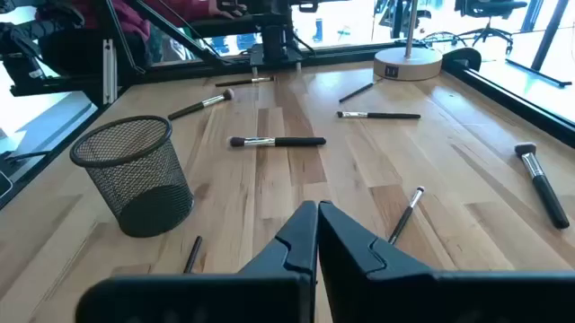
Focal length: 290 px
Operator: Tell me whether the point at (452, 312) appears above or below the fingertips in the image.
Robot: The point at (452, 312) appears below the fingertips in the image.
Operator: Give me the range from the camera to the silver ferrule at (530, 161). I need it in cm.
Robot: About 33.8 cm.
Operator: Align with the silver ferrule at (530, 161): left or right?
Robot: The answer is right.
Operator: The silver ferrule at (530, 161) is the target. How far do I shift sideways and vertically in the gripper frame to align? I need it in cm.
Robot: Move 26.6 cm right and 6.3 cm down.
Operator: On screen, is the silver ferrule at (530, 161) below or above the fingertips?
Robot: The silver ferrule at (530, 161) appears above the fingertips in the camera image.
